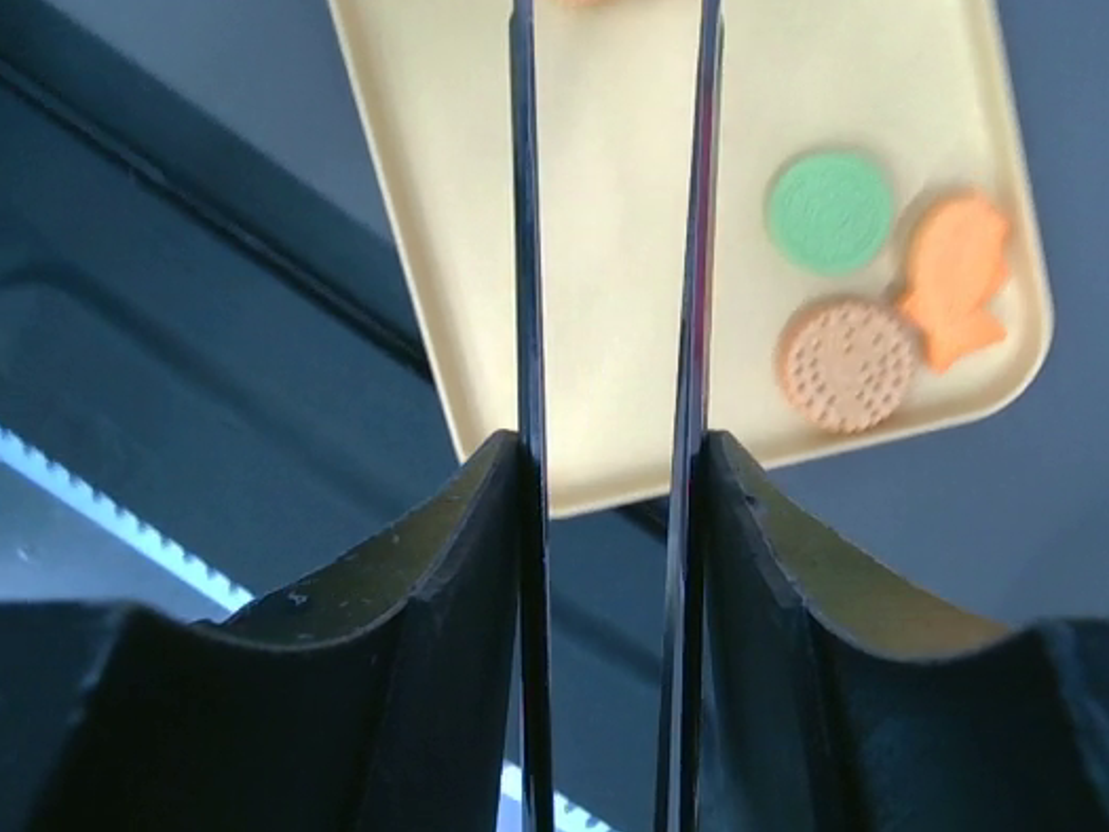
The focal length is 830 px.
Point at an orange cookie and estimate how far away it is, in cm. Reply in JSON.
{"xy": [843, 353], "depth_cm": 29.8}
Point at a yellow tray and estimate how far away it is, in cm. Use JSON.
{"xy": [862, 41], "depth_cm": 29.2}
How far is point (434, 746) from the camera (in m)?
0.067
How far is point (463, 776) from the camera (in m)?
0.079
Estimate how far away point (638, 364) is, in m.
0.313
